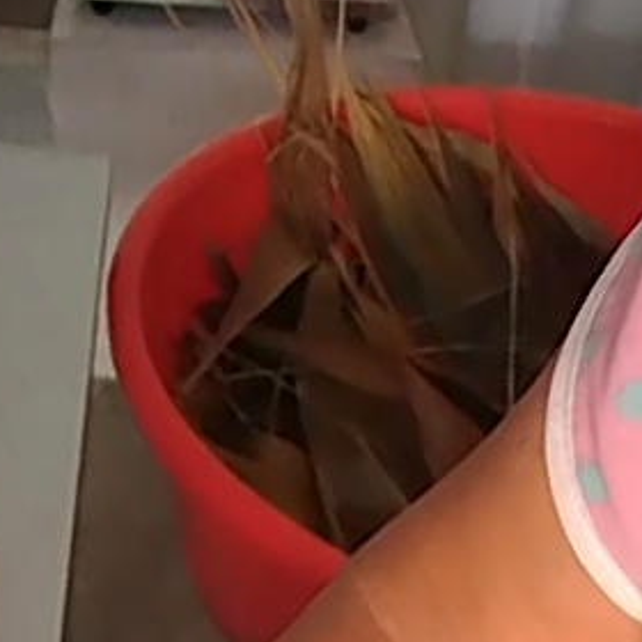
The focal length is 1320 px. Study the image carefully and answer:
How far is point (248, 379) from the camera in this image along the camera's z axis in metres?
0.84

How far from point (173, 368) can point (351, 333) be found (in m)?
0.14

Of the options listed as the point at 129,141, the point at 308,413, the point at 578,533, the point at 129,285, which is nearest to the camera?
the point at 578,533

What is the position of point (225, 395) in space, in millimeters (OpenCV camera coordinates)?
(-59, 46, 833)

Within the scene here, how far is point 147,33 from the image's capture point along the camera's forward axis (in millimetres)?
1217

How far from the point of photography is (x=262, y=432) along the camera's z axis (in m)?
0.84

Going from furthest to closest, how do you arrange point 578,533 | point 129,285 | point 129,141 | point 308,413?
point 129,141, point 308,413, point 129,285, point 578,533

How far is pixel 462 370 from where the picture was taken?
0.92m

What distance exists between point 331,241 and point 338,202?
0.03 meters

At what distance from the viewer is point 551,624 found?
28.7cm

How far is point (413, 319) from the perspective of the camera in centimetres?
92.6

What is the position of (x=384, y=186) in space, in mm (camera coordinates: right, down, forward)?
(45, -95, 929)

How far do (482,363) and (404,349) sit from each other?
0.184 ft

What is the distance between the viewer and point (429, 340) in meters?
0.92

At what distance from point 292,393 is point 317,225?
12.2cm

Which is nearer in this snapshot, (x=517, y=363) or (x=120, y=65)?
(x=517, y=363)

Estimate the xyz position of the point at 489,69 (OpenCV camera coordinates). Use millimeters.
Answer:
(174, -258, 1340)

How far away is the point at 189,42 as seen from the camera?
1.21 metres

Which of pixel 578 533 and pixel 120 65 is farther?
pixel 120 65

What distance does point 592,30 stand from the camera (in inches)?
55.72

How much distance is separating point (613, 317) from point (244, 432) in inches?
22.46

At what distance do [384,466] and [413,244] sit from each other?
0.17m
